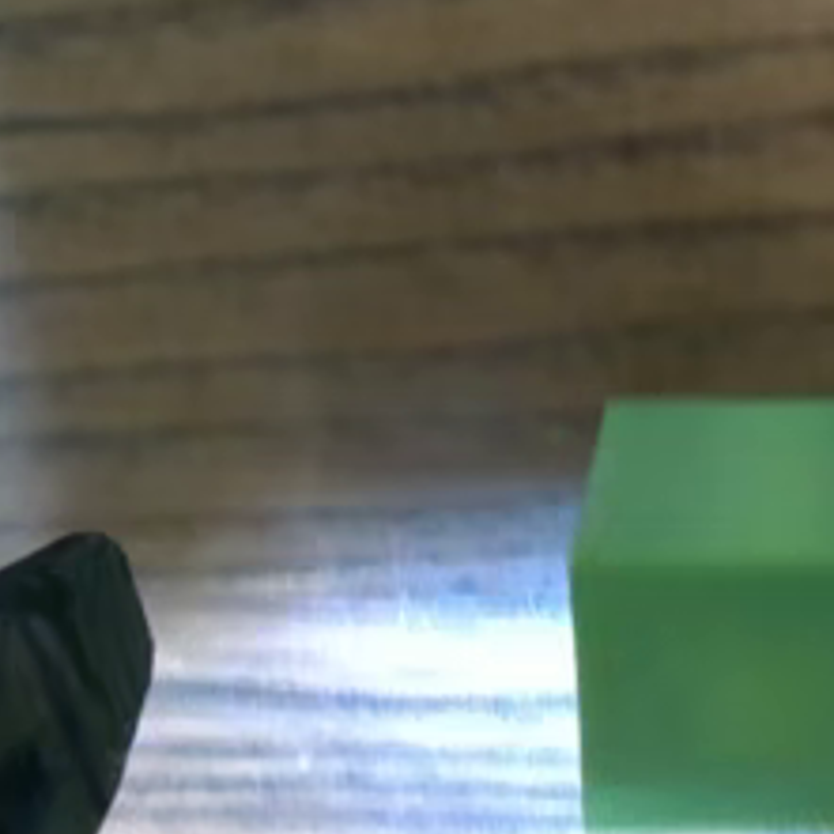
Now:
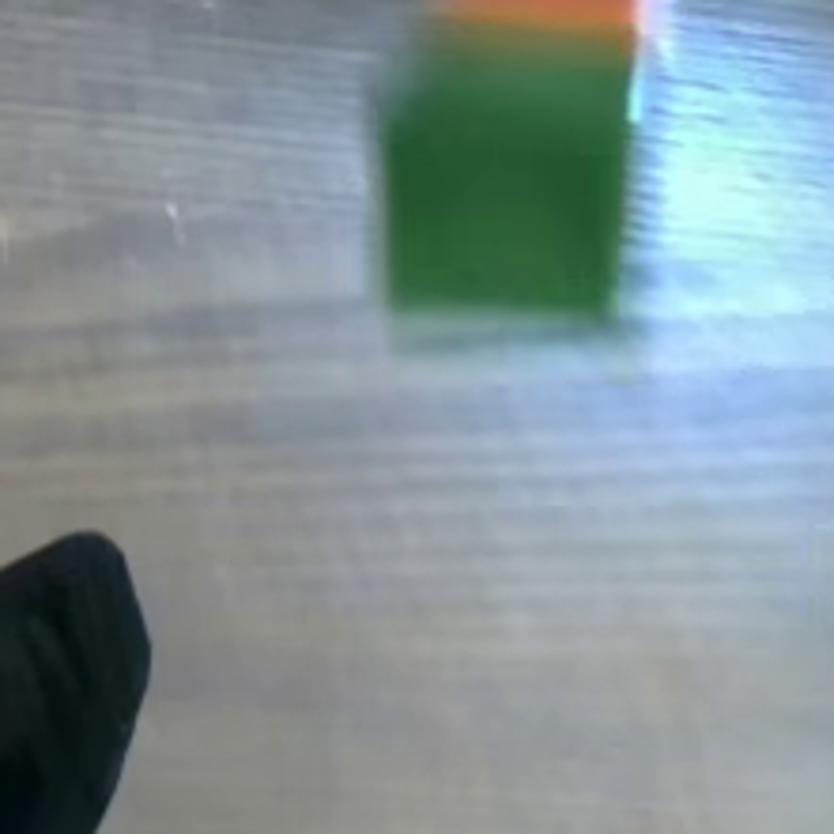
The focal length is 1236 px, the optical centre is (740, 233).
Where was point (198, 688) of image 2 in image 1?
out of view
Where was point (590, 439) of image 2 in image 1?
out of view
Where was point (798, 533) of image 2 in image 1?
out of view
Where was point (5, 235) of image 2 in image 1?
out of view
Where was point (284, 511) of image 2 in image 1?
out of view
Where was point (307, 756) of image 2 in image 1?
out of view
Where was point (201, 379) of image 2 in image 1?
out of view
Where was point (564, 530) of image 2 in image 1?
out of view
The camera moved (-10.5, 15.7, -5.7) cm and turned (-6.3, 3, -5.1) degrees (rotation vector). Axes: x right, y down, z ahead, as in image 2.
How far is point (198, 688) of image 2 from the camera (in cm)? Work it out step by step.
In image 1: out of view, so can't triangulate
Depth: about 27.6 cm
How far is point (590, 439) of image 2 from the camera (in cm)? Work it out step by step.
In image 1: out of view, so can't triangulate
Depth: about 25.3 cm
